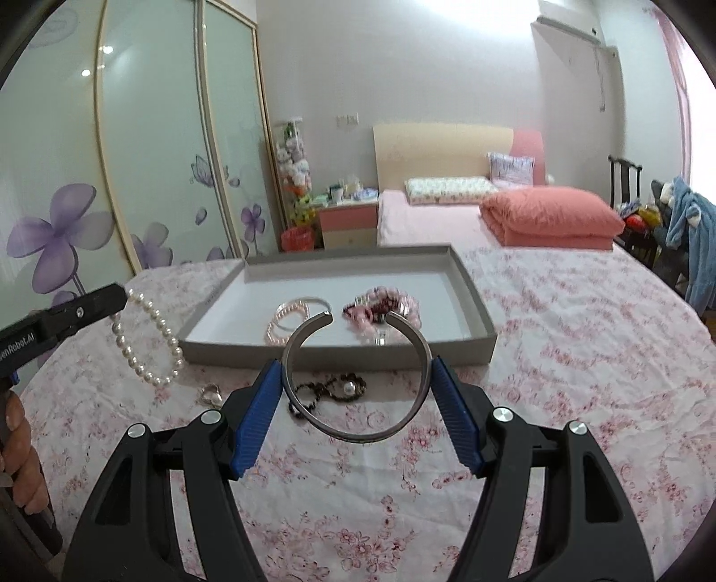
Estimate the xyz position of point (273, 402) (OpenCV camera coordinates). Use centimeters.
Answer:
(-3.4, 4.5, 10.1)

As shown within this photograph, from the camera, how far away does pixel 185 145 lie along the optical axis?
3.624 ft

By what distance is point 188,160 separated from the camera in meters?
1.16

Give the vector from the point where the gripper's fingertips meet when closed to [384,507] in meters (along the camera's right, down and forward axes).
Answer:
(0.016, 0.101, 0.005)

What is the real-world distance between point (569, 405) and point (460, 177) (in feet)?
7.25

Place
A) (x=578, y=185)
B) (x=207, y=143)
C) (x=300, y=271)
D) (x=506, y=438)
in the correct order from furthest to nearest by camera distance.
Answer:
1. (x=578, y=185)
2. (x=207, y=143)
3. (x=300, y=271)
4. (x=506, y=438)

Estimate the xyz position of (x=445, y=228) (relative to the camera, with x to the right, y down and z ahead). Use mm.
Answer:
(471, -334, 1397)

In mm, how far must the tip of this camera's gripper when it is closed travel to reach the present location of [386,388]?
108

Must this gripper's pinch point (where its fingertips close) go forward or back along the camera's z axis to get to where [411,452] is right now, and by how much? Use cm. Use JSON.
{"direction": "forward", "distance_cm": 4.0}

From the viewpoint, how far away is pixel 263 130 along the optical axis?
1.94 meters

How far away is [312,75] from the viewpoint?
1753 mm

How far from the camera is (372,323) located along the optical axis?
0.990 feet

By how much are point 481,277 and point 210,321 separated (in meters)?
0.37

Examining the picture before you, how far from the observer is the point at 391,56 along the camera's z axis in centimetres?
161.7

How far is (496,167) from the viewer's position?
183.4 cm

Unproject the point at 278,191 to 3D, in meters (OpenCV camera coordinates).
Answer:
(-0.694, -0.864, 2.240)

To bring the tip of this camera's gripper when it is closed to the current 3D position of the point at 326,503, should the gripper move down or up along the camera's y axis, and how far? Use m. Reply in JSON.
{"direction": "down", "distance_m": 0.102}

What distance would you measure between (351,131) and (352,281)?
6.752ft

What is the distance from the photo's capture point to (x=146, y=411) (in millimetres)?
204

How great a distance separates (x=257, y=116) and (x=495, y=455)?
2.44 m

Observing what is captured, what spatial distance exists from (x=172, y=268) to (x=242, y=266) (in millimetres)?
285

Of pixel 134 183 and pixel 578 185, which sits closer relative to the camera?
pixel 134 183

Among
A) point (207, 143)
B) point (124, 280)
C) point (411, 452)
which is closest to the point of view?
point (411, 452)

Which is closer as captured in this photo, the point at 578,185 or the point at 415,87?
the point at 415,87

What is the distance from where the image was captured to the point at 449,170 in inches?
78.84

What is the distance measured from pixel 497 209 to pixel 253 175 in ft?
5.53

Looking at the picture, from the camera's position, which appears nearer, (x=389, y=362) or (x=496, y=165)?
(x=389, y=362)
